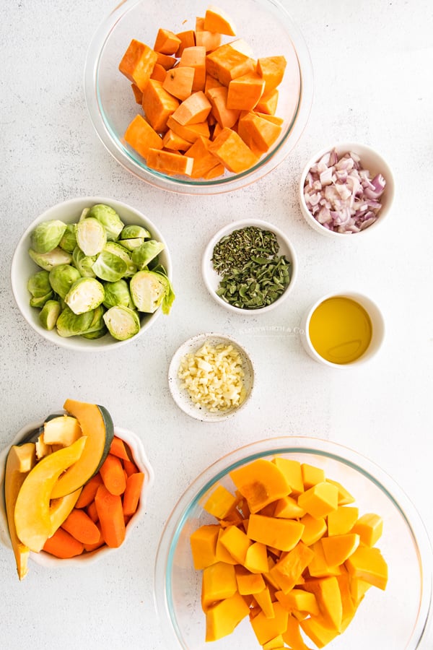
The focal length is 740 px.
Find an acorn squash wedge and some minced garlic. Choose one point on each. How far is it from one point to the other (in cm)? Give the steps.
Acorn squash wedge: pixel (11, 492), depth ≈ 64.0 cm
Minced garlic: pixel (213, 377), depth ≈ 73.0 cm
Offset across the image ≈ 19.6 cm
Depth offset = 73.0 − 64.0 = 9.0 cm
Distance = √(offset across the image² + depth offset²) = √(19.6² + 9.0²) = 21.6 cm
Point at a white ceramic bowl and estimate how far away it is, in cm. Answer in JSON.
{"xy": [29, 269], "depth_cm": 69.4}
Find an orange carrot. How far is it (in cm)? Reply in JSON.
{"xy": [110, 516], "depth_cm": 66.7}
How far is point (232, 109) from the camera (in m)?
0.684
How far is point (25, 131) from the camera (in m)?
0.748
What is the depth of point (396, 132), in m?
0.768
